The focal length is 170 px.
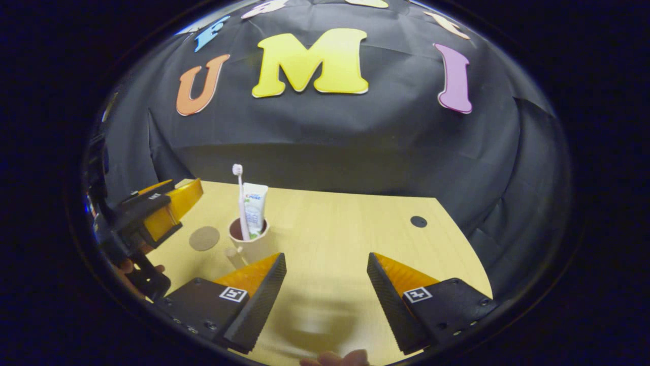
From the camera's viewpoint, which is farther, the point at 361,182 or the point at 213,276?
the point at 361,182

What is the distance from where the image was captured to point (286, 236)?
0.379 meters

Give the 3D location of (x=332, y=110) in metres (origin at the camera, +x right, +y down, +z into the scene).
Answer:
(0.029, -0.277, 0.405)

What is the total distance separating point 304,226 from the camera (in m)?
0.412

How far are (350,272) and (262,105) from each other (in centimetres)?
54.8

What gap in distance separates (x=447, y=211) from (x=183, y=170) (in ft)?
3.933

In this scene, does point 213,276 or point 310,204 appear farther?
point 310,204

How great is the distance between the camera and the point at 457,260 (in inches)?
11.14

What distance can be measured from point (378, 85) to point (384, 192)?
38.9 cm

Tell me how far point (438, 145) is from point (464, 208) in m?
0.375

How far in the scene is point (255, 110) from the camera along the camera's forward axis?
0.421 meters

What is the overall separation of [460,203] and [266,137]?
0.792 metres

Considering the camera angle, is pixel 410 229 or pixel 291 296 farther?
pixel 410 229

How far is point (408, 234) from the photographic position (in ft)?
1.255

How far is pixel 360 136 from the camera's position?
0.437m

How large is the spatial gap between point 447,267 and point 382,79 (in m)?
0.565

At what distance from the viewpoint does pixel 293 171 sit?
1.740 ft

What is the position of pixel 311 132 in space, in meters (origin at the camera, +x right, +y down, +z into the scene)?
(-0.031, -0.217, 0.448)

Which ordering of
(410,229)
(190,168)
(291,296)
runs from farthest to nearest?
(190,168)
(410,229)
(291,296)

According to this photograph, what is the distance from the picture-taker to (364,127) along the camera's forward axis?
0.419 m

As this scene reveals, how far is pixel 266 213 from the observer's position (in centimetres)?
45.4

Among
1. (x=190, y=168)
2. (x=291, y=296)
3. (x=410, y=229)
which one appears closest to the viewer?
(x=291, y=296)

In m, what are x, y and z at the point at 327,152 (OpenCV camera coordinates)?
(0.017, -0.156, 0.480)
